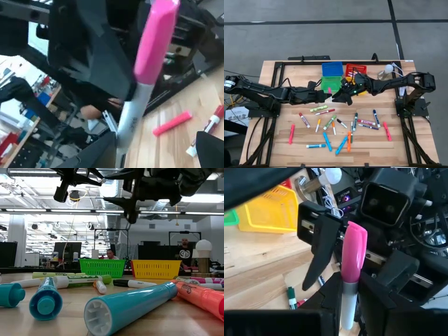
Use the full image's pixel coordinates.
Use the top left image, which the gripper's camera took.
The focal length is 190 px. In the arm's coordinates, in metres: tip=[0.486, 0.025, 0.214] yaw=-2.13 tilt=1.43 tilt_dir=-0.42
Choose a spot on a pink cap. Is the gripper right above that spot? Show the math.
Pink cap: pixel (156, 37)
Going straight down, the gripper lands at: (156, 137)
Error right in the image ≈ 0.036 m
Error up in the image ≈ 0.001 m
Image right, in the arm's axes = (cos(yaw), sin(yaw)) = (cos(-2.13), sin(-2.13)) = (-0.531, -0.848)
Image up, in the arm's axes = (-sin(yaw), cos(yaw)) = (0.848, -0.531)
Move = error right × image right + error up × image up = 0.036 × (-0.531, -0.848) + 0.001 × (0.848, -0.531) = (-0.018, -0.031) m
Goal = tip + move = (0.486, 0.025) + (-0.018, -0.031) = (0.468, -0.006) m
Length of the move = √((-0.018)² + (-0.031)²) = 0.036 m
Lined up (within 0.02 m)? 0.036 ≥ 0.02, so no
